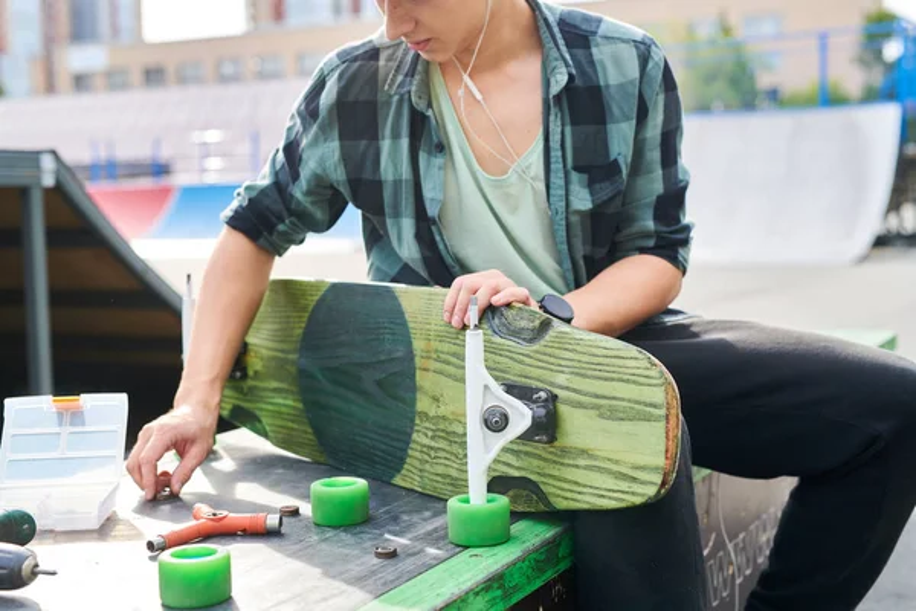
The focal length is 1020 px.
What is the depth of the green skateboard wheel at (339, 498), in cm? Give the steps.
Edge pixels: (309, 501), (370, 501)
Physical size parallel to the image plane ≈ 8.6 cm
Apparent size = 370 - 309 = 61 px
Distance from the camera = focal length * physical size / apparent size = 1020 * 8.6 / 61 = 143.8 cm
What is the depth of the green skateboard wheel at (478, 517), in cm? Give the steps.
Edge pixels: (446, 520), (510, 520)
Physical size parallel to the image plane ≈ 8.5 cm
Apparent size = 510 - 446 = 64 px
Distance from the camera = focal length * physical size / apparent size = 1020 * 8.5 / 64 = 135.5 cm
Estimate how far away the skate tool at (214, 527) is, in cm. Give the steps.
Edge pixels: (147, 541), (282, 519)
Physical size parallel to the image plane ≈ 19.0 cm
Apparent size = sqrt((282 - 147)^2 + (541 - 519)^2) = 137 px
Distance from the camera = focal length * physical size / apparent size = 1020 * 19.0 / 137 = 141.5 cm
